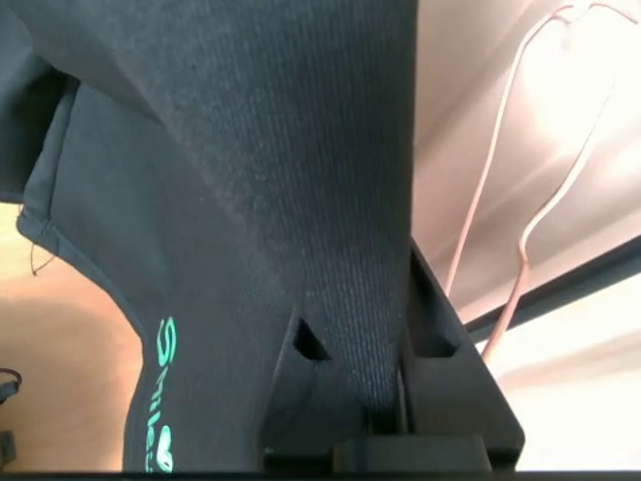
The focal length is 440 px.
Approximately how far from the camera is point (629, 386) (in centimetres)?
51.4

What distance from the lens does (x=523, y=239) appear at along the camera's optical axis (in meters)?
0.56

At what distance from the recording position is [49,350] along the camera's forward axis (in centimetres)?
103.2

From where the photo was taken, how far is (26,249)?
113.0 cm

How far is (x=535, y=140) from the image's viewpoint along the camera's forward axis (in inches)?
21.90

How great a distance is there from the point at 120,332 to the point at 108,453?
278 millimetres

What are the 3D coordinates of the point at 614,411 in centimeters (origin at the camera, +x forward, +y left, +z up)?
(53.0, -36.9, -21.5)

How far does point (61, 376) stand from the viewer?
1.01m

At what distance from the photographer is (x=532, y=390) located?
0.65 metres

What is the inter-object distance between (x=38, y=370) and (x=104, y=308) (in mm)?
198

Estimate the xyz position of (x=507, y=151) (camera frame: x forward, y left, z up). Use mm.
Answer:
(590, -256, 123)

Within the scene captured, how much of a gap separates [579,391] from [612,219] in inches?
9.93

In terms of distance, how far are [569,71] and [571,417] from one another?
17.72 inches

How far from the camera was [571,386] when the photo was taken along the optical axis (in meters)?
0.59

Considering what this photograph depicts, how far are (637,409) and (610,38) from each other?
424 millimetres

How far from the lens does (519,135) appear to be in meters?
0.56

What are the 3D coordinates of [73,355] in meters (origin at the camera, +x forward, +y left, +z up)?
(1.033, 0.589, -0.274)

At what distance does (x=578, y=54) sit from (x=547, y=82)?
0.05 metres
